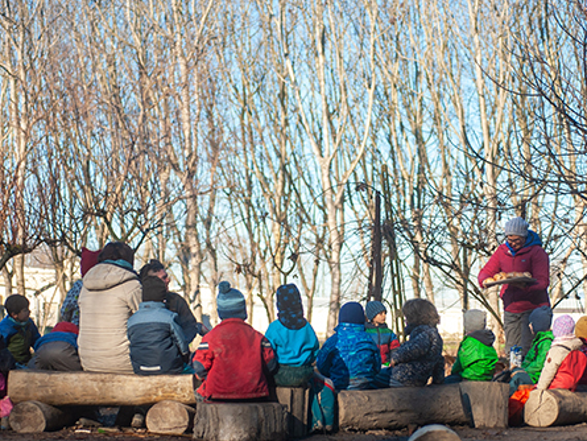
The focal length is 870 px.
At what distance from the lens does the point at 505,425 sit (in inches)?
329

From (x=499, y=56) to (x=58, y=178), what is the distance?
1158 centimetres

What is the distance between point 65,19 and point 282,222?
8715 mm

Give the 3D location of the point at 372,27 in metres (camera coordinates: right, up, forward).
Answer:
(2.22, 5.42, 24.28)

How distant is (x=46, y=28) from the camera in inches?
1005

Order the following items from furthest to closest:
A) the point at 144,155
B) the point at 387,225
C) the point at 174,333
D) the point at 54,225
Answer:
the point at 144,155
the point at 54,225
the point at 387,225
the point at 174,333

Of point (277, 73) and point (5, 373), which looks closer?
point (5, 373)

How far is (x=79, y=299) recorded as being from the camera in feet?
26.9

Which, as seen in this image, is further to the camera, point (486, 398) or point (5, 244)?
point (5, 244)

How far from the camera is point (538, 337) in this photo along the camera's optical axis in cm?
946

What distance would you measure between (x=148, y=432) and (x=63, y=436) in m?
0.73

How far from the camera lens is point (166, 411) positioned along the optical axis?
7843 millimetres

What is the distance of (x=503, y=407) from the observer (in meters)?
8.34

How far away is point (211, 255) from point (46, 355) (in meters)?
18.9

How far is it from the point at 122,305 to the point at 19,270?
1898cm

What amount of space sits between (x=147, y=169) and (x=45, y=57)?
466 cm

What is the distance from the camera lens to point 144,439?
7.68 meters

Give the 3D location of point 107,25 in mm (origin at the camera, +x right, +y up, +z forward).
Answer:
(-5329, 5585, 25103)

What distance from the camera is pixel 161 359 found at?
7.89m

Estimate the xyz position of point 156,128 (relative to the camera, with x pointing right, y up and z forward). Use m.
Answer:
(-3.64, 2.44, 23.28)

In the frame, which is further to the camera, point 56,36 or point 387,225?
point 56,36

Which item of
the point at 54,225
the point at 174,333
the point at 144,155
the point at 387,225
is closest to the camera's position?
the point at 174,333

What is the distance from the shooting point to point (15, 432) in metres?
7.94
